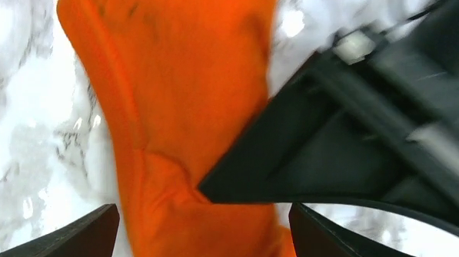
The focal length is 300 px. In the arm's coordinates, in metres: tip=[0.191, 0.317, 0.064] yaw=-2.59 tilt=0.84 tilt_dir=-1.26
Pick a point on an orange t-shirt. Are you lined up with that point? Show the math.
Orange t-shirt: at (174, 56)
Spot straight below the gripper: (200, 208)
Error right in the picture ≈ -0.014 m
Error up in the picture ≈ 0.070 m
Picture right, in the arm's axes = (cos(yaw), sin(yaw)) = (cos(-2.59), sin(-2.59)) = (-0.852, -0.524)
Picture up, in the arm's axes = (-sin(yaw), cos(yaw)) = (0.524, -0.852)
Move = error right · picture right + error up · picture up = -0.014 · (-0.852, -0.524) + 0.070 · (0.524, -0.852) = (0.049, -0.052) m
Goal = tip + move = (0.191, 0.317) + (0.049, -0.052) = (0.240, 0.265) m
Distance to move = √(0.049² + (-0.052)²) = 0.071 m
Lined up (within 0.02 m)? 0.071 ≥ 0.02, so no
